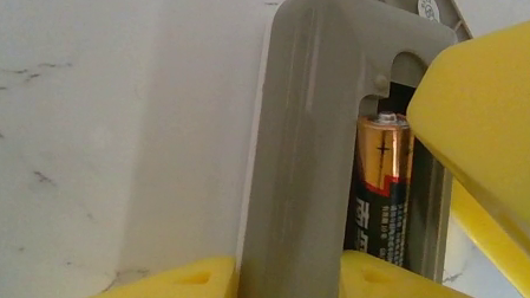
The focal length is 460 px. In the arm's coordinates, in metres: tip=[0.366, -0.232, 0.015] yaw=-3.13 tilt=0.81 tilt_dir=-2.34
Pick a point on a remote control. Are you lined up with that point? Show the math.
Remote control: at (298, 206)
Where the gripper would land if it went straight down: (284, 277)
Gap right in the picture ≈ -0.005 m (measured parallel to the ground, though from here the point appears right of the landing spot)
Gap up in the picture ≈ 0.016 m
Picture right, in the arm's axes = (cos(yaw), sin(yaw)) = (cos(-3.13), sin(-3.13)) = (-1.000, -0.012)
Picture up, in the arm's axes = (-sin(yaw), cos(yaw)) = (0.012, -1.000)
Move = gap right × picture right + gap up × picture up = -0.005 × (-1.000, -0.012) + 0.016 × (0.012, -1.000) = (0.005, -0.016) m
New position = tip + move = (0.366, -0.232) + (0.005, -0.016) = (0.371, -0.248) m
Length of the move = √(0.005² + (-0.016)²) = 0.017 m
Lined up (within 0.02 m)? 0.017 < 0.02, so yes
